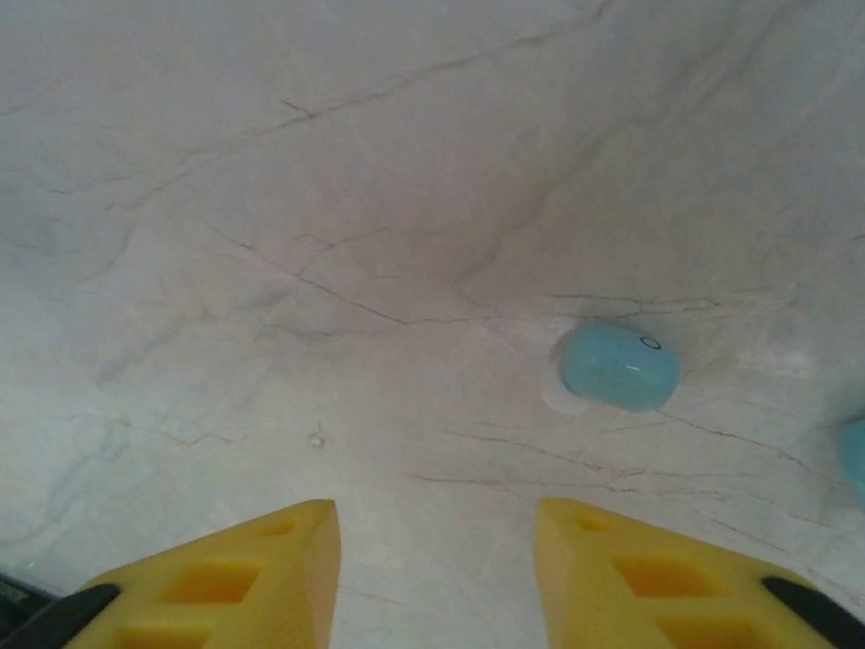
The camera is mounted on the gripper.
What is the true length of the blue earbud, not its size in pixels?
approximately 2 cm

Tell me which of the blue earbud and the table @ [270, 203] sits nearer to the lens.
the blue earbud

